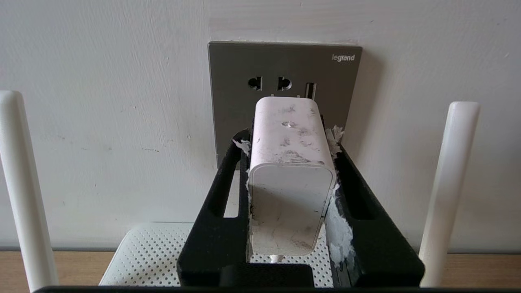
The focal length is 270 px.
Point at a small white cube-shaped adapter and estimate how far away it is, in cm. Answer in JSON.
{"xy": [292, 181], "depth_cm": 8.9}
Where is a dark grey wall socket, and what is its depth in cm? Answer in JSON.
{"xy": [257, 69], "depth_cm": 15.3}
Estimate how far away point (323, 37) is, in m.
0.151
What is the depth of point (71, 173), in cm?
19.7
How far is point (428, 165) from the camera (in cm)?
19.4
